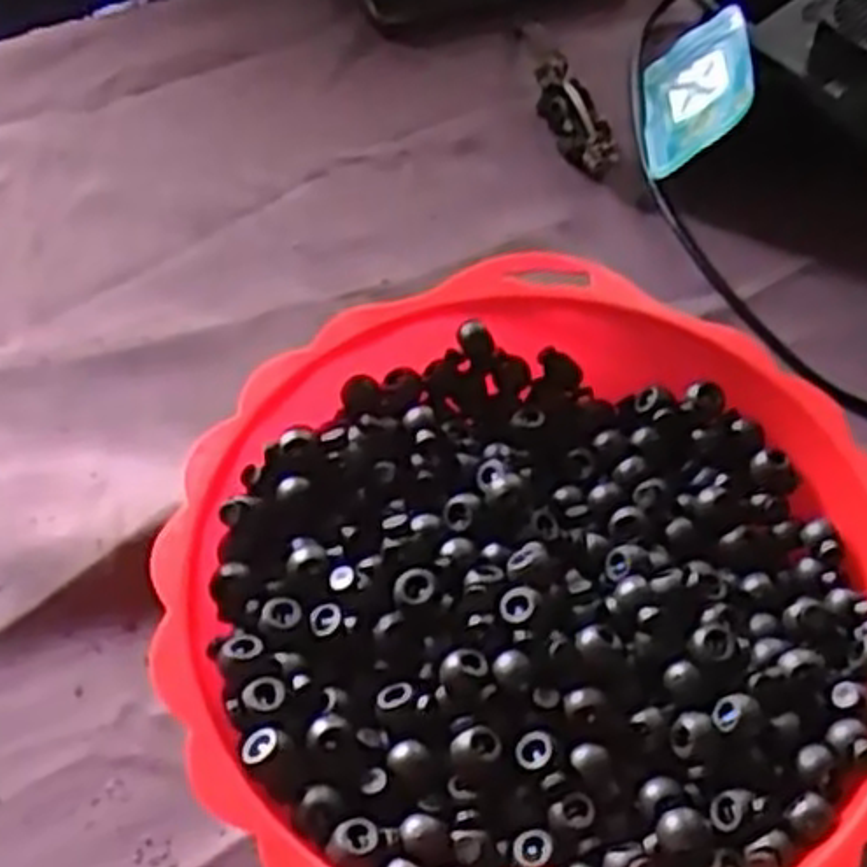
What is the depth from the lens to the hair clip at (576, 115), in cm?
60.0
